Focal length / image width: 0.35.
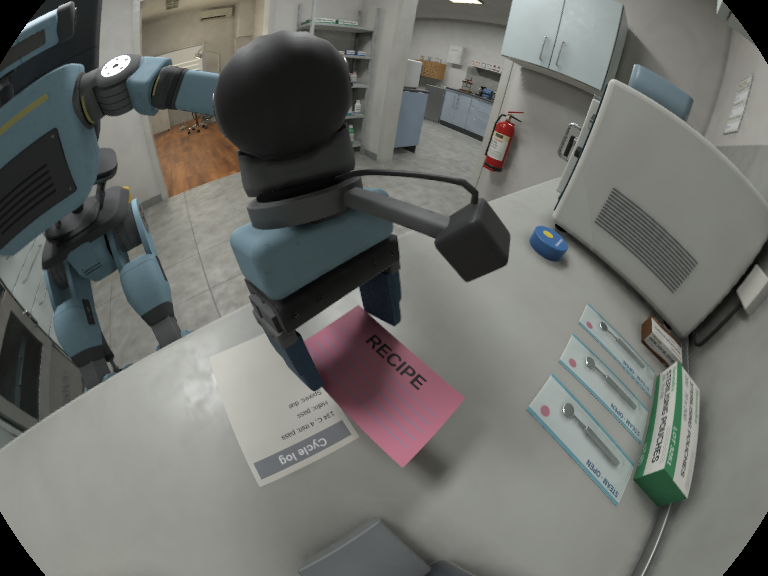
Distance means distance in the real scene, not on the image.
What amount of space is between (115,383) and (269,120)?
34.1cm

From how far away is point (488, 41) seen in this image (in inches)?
140.71

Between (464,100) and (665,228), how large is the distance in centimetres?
552.2

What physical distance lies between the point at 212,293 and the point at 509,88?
8.031ft

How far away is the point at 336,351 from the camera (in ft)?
0.702

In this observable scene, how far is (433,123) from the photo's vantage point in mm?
5050

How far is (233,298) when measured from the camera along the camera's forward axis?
137.3cm

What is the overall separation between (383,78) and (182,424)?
3.105m

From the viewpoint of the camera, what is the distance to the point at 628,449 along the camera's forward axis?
0.203 meters

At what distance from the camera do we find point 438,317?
1.063 ft

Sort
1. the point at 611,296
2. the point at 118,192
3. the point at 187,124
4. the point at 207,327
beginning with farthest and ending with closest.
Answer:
the point at 187,124 → the point at 118,192 → the point at 611,296 → the point at 207,327

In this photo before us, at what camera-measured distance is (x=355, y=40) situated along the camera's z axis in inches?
83.27

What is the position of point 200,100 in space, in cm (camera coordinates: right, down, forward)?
(-32.9, -33.7, 31.6)

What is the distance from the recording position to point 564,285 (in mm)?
404

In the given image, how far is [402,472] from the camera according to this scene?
199mm

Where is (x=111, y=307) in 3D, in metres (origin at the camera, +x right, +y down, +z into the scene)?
(-1.853, 0.133, 1.141)

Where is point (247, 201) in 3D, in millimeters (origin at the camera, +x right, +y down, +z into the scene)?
(-1203, -762, 2067)

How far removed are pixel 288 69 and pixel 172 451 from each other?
0.311m

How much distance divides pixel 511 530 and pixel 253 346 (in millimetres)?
327

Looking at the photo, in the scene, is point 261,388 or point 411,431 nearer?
point 411,431

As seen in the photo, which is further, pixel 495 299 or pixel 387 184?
pixel 387 184

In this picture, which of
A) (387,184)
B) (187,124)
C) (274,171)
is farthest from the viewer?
(187,124)

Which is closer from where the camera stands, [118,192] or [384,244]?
[384,244]
